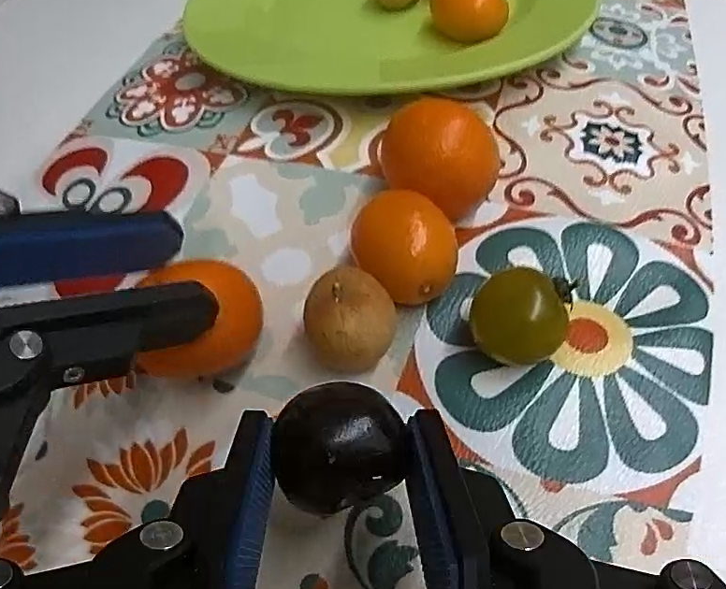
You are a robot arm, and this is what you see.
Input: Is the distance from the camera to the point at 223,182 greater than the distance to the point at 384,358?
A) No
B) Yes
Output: B
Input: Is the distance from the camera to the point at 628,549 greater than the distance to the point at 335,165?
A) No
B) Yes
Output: A
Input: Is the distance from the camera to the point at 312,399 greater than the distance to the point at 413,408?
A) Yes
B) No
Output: B
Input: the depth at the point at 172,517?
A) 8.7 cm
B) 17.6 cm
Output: A
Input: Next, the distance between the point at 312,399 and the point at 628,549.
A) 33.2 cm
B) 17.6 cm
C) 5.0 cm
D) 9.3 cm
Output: D
